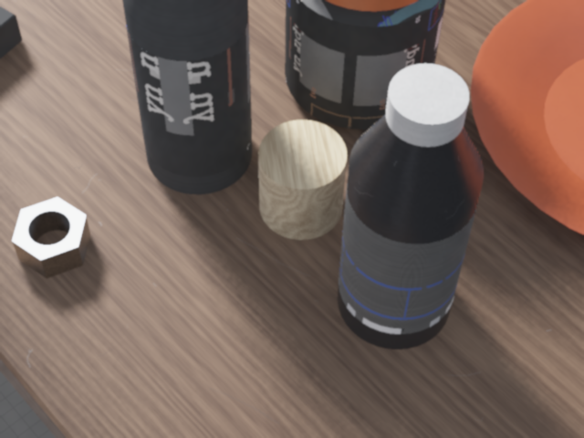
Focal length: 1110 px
<question>I want to know how far the cylinder @ (x=301, y=179) is from the camera.</question>
<answer>52.1 cm</answer>
<question>I want to know how far the nut @ (x=46, y=223) is from the camera.</question>
<answer>54.7 cm</answer>
<question>I want to know how far point (x=180, y=1) is from the camera.</question>
<answer>46.6 cm</answer>
<question>I want to know how far the bottle @ (x=409, y=211) is from the camera.</question>
<answer>43.1 cm</answer>
<question>I want to know how far point (x=422, y=200) is from the camera.</question>
<answer>42.8 cm</answer>
<question>I want to know how far point (x=315, y=253) is from the camera.</question>
<answer>54.8 cm</answer>
<question>Could you estimate how far point (x=115, y=262) is from the camera?</question>
<answer>54.3 cm</answer>
<question>In this picture, how far from the camera is point (x=231, y=62)?</question>
<answer>50.0 cm</answer>
